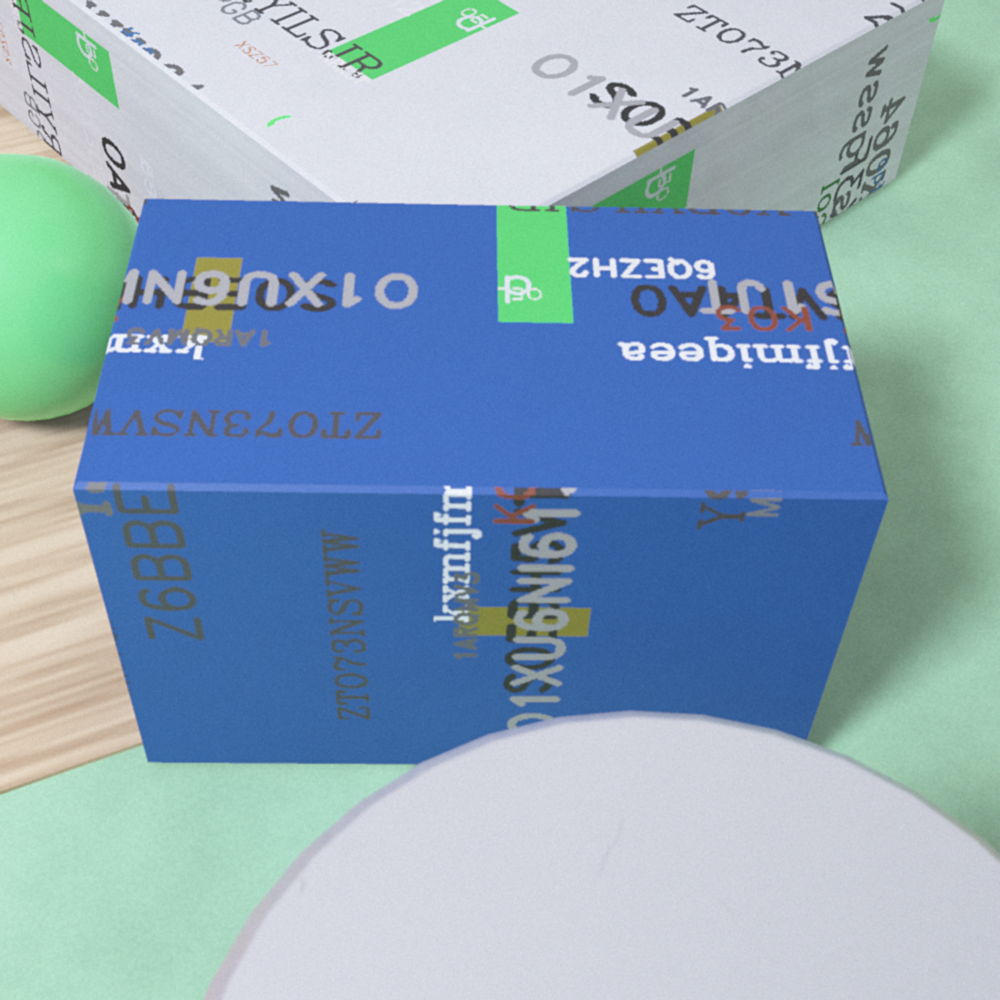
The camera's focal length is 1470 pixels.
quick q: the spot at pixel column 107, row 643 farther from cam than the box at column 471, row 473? Yep.
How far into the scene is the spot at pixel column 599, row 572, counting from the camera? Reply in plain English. The depth is 23.2 centimeters.
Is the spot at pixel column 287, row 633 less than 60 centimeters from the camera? Yep.
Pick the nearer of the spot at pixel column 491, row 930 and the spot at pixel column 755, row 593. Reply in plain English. The spot at pixel column 491, row 930 is nearer the lens.
